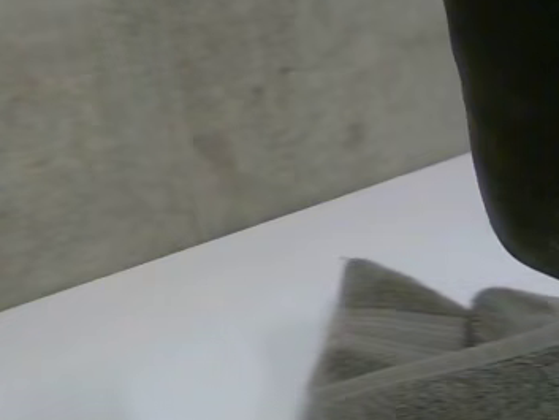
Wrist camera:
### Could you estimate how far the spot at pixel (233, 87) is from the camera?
~690 mm

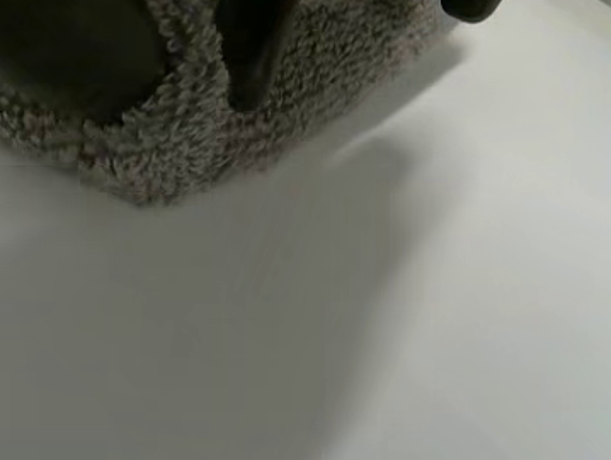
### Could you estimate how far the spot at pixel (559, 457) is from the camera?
~235 mm

